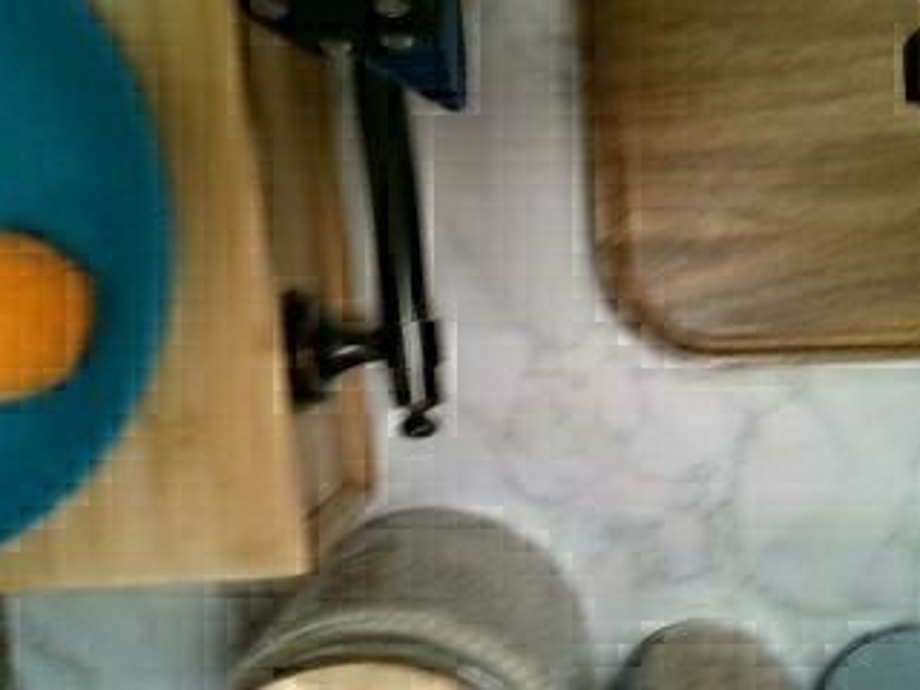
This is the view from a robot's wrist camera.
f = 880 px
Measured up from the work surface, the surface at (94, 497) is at 13.3 cm.
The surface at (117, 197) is 14.1 cm above the work surface.
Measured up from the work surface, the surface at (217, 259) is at 13.1 cm.
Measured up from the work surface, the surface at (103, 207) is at 13.7 cm.
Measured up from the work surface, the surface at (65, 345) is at 16.5 cm.
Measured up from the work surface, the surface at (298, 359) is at 10.6 cm.
